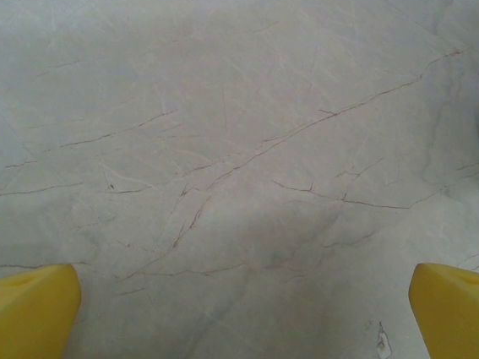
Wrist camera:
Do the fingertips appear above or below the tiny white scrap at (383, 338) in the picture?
above
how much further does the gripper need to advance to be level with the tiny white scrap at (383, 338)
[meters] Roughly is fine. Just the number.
0.01
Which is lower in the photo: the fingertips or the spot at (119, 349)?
the spot at (119, 349)
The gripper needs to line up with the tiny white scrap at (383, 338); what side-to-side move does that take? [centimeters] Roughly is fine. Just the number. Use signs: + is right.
5
